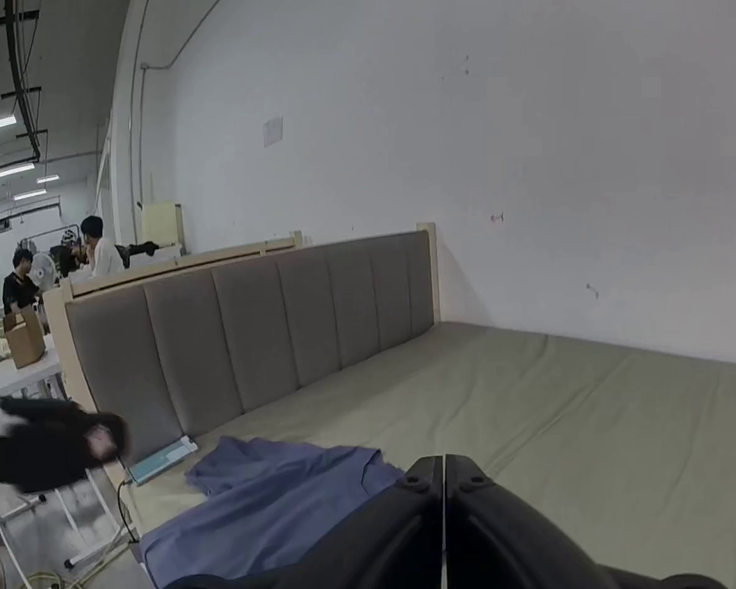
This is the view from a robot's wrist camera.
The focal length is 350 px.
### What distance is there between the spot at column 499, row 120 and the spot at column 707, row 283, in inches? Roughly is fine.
Around 33 inches, point to point.

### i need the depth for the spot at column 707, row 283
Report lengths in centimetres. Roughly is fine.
Around 66 centimetres.

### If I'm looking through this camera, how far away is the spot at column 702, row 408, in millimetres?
It's 484 millimetres away.

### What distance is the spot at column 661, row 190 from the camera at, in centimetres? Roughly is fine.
72 centimetres from the camera.

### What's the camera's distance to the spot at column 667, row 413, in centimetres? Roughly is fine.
Close to 51 centimetres.

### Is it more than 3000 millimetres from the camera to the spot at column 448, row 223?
no

